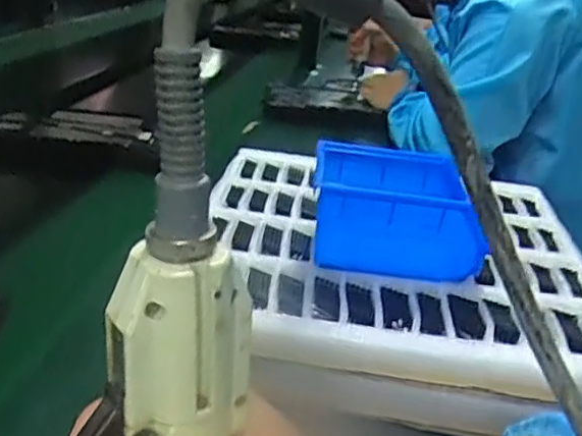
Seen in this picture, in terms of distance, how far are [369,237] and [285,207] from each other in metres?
0.14

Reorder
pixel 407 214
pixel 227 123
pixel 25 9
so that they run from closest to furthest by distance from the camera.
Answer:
1. pixel 407 214
2. pixel 227 123
3. pixel 25 9

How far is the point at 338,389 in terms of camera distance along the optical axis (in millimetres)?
430

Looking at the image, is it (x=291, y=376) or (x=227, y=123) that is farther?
(x=227, y=123)

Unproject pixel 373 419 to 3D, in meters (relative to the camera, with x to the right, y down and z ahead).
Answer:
(0.056, 0.137, 0.433)

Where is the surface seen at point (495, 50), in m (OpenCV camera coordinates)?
(0.276, -0.226, 0.859)

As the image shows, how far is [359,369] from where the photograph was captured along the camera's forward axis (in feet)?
1.39

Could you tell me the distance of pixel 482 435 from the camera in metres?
0.43

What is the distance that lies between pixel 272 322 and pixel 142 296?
0.831 feet

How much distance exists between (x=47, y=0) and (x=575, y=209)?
1.31 metres

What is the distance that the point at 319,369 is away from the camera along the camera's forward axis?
1.403ft

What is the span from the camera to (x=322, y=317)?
0.44m

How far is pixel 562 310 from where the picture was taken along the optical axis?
1.539 feet

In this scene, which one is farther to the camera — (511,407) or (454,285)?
(454,285)

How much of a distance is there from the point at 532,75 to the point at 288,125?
373 mm

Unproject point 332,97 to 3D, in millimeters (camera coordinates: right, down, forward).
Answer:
(72, -208, 1095)

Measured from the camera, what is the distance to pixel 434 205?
45.8cm

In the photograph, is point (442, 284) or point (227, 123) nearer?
point (442, 284)

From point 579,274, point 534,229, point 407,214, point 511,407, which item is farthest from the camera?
point 534,229

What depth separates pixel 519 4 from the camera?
0.73m

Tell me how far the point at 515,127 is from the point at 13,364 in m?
0.85

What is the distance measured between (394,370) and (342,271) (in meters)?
0.09

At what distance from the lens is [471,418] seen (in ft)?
1.39
